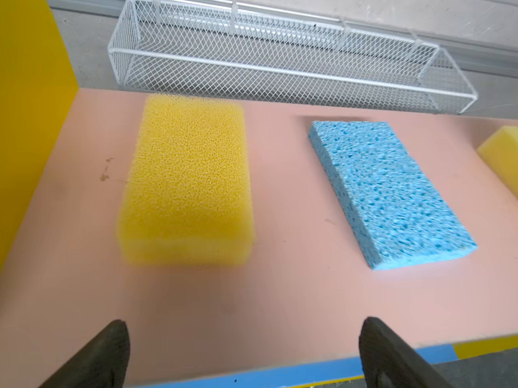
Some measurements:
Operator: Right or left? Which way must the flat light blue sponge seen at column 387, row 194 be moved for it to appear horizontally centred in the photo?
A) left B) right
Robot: A
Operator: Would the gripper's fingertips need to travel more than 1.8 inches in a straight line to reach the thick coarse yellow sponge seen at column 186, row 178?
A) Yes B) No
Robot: A
